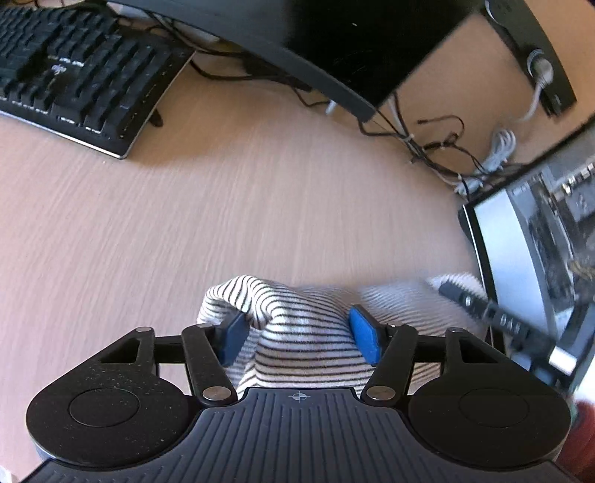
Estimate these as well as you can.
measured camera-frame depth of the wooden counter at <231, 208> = 0.213 metres
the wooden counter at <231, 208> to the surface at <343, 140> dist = 0.210 metres
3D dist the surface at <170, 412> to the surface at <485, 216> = 0.562 metres
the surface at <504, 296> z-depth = 0.353 metres
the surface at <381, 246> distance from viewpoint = 0.295 metres
